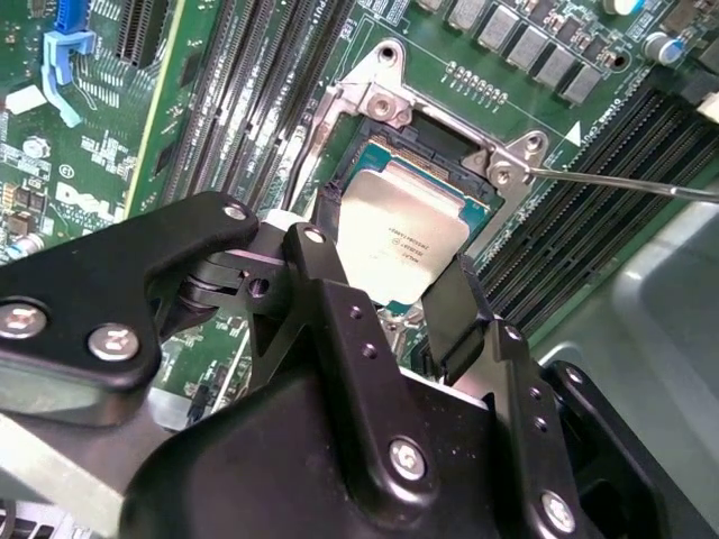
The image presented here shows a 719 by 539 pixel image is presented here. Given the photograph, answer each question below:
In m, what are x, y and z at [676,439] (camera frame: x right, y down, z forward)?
(0.096, 0.053, 0.133)

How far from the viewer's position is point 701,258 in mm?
152

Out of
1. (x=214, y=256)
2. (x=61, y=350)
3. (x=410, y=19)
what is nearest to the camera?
(x=61, y=350)

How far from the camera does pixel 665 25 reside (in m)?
0.126

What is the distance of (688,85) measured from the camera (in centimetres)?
11.9

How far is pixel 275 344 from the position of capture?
0.101 meters

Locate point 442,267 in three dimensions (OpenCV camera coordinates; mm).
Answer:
(29, 1, 156)

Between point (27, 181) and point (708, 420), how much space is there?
0.779 ft

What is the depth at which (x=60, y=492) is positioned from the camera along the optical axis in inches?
2.25

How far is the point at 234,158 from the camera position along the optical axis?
150 millimetres

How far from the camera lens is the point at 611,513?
0.092m

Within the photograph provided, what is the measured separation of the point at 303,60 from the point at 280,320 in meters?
0.079

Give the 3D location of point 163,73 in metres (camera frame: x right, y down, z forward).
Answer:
(-0.047, -0.047, 0.107)

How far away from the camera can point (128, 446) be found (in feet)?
0.198

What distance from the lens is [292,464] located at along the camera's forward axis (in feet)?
0.201

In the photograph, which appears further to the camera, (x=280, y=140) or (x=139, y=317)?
(x=280, y=140)

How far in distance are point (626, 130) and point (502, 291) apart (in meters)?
0.072

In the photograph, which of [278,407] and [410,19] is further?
[410,19]

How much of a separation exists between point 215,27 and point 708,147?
0.522 ft

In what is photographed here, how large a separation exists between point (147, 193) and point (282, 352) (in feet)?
0.256

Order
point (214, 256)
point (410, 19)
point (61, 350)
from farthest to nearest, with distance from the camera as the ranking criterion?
1. point (410, 19)
2. point (214, 256)
3. point (61, 350)

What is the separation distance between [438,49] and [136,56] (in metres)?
0.088
